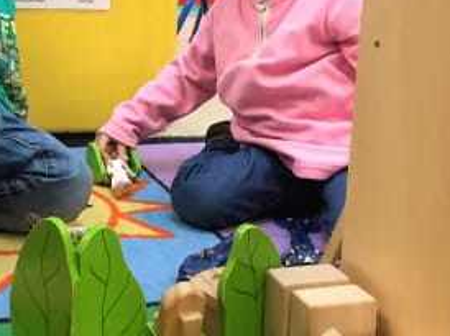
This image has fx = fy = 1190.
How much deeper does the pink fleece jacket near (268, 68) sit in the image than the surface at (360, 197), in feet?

1.7

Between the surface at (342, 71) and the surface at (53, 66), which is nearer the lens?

surface at (342, 71)

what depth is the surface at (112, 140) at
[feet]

6.9

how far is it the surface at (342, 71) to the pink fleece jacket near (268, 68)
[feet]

0.4

